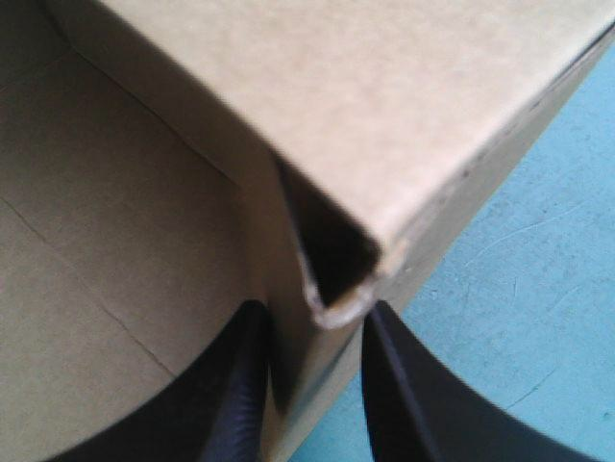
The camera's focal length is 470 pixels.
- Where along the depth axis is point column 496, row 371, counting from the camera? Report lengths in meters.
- The depth is 0.252 meters.
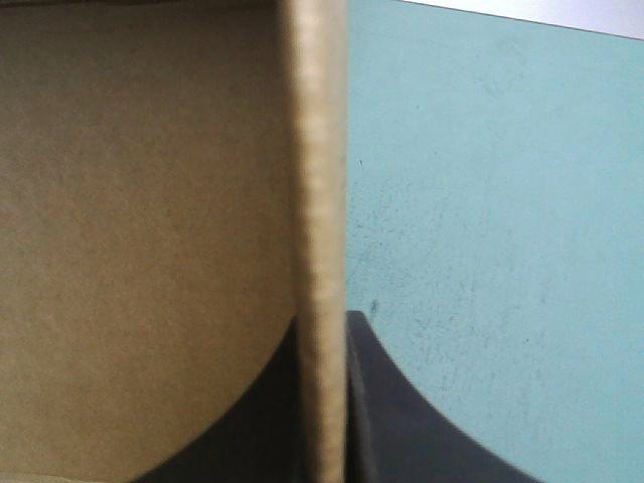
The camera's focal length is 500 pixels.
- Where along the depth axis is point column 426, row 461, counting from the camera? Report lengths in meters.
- The depth is 0.064 meters.
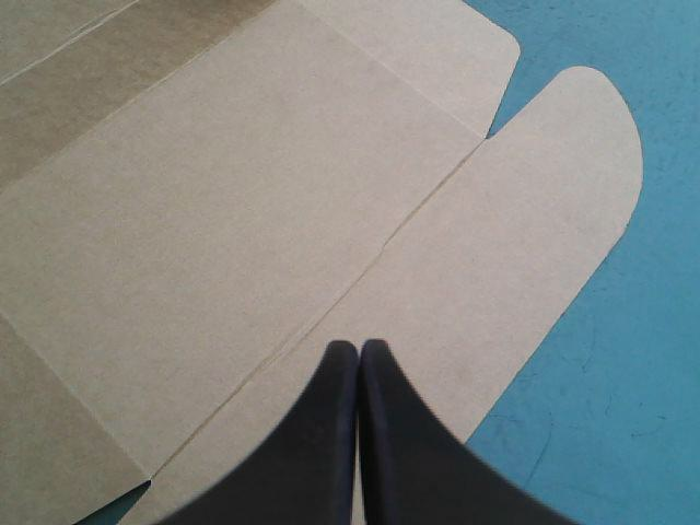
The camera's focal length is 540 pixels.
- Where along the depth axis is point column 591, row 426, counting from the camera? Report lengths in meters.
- The depth is 0.275 meters.
